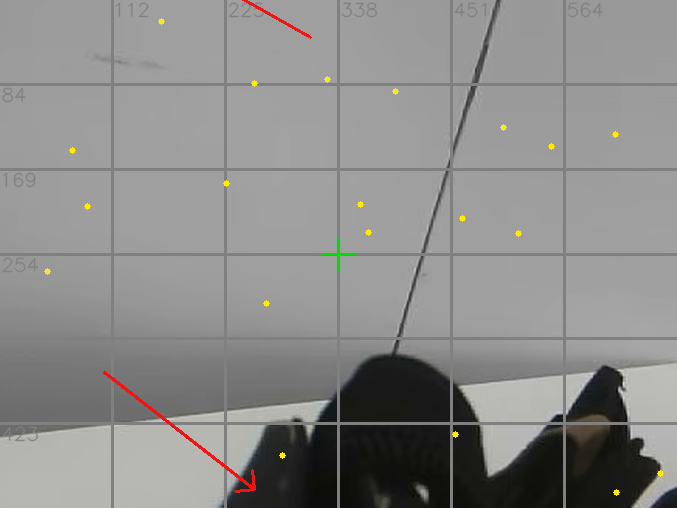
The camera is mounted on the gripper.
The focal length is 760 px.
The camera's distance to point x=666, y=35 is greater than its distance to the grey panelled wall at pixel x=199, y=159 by 11.4 cm.
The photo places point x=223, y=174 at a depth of 58.2 cm.
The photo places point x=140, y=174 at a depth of 55.6 cm.
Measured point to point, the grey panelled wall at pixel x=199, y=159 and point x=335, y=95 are 11.6 cm apart.
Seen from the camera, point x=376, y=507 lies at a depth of 9.0 cm.
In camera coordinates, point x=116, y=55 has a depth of 51.7 cm.
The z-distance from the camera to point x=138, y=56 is 52.3 cm.
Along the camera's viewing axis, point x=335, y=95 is 59.2 cm out.
